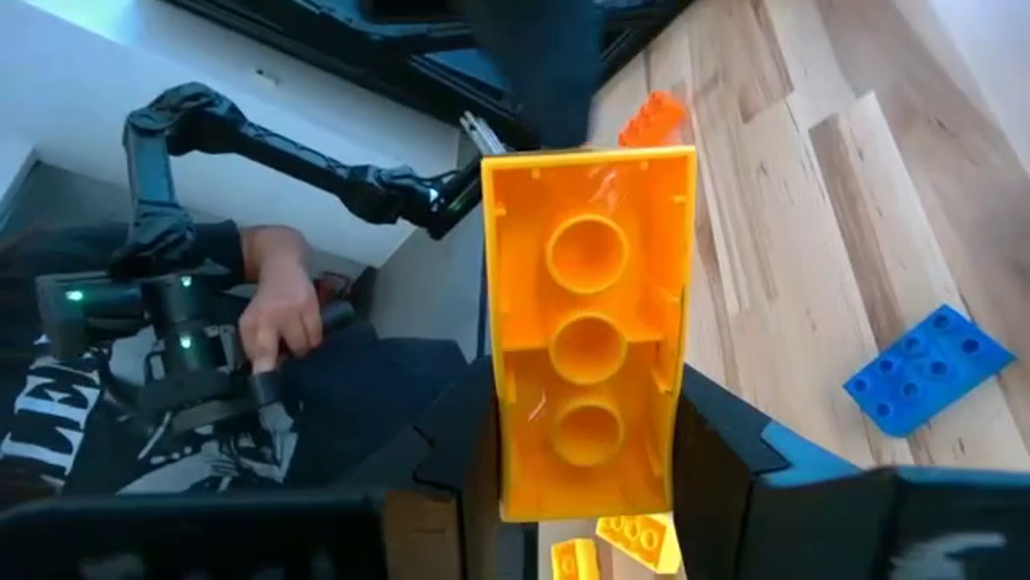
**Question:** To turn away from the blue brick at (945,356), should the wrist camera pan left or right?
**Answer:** left

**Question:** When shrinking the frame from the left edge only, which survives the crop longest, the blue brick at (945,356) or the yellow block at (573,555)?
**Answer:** the blue brick

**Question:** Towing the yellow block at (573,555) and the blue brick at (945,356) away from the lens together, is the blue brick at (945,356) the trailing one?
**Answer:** yes

